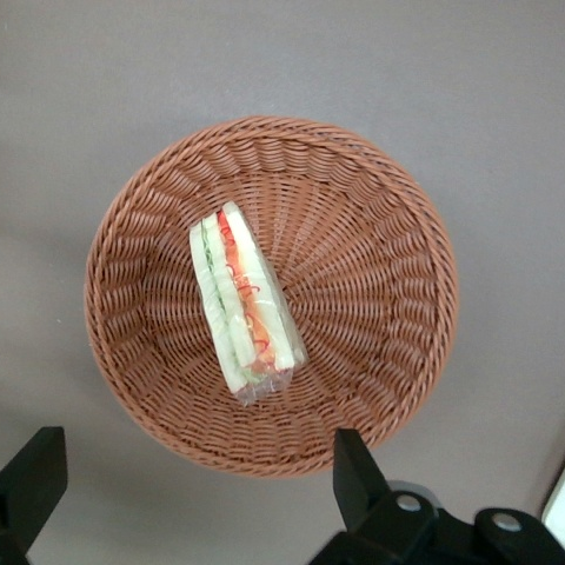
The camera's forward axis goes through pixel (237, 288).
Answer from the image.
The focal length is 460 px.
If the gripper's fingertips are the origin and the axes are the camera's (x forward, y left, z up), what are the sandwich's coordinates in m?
(0.148, -0.016, 0.045)
